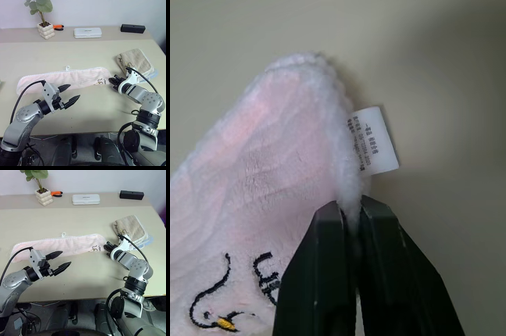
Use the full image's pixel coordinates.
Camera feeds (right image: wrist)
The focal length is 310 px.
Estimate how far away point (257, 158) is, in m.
0.127
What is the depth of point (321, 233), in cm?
7.2
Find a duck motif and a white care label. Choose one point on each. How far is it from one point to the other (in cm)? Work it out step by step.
Duck motif: pixel (240, 293), depth ≈ 12.1 cm
White care label: pixel (372, 149), depth ≈ 10.8 cm
Offset in the image plane ≈ 7.4 cm
Depth offset = 12.1 − 10.8 = 1.3 cm
Straight-line distance = √(offset in the image plane² + depth offset²) = √(7.4² + 1.3²) = 7.5 cm
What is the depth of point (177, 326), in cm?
14.0
